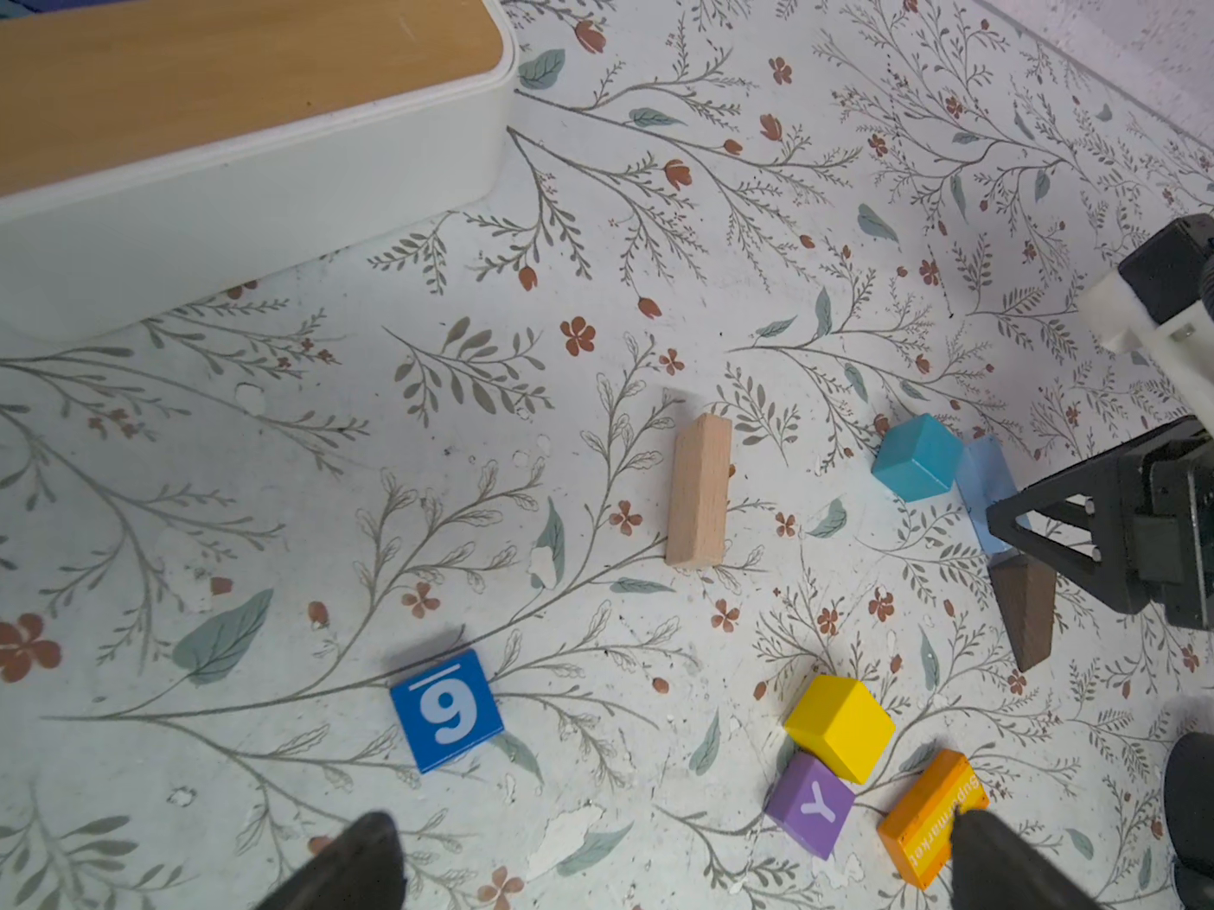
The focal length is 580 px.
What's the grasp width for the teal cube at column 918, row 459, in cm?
4.2 centimetres
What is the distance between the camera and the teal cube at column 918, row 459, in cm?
29.5 centimetres
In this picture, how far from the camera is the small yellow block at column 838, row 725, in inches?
9.8 inches
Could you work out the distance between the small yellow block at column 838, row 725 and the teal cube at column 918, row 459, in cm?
13.1 centimetres
